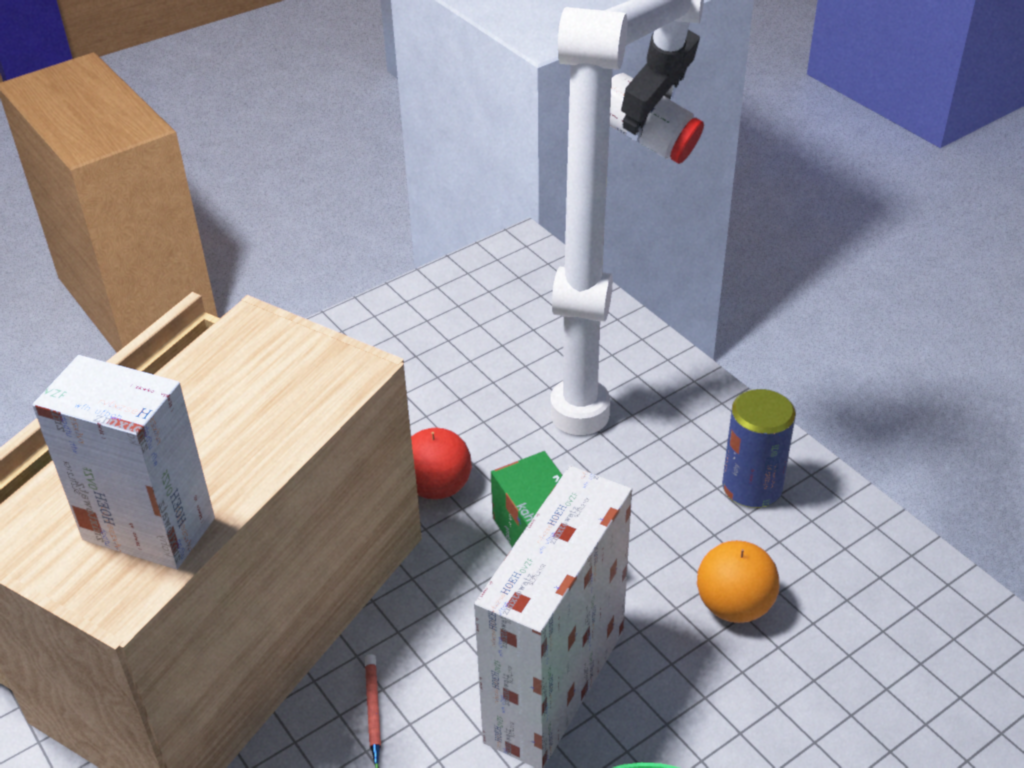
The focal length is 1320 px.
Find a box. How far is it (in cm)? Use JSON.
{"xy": [126, 460], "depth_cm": 98.2}
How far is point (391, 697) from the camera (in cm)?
126.4
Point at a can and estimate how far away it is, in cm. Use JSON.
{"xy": [758, 447], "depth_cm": 136.4}
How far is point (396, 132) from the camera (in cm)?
354.2
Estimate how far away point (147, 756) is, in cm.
111.9
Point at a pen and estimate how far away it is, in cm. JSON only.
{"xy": [373, 707], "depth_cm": 124.4}
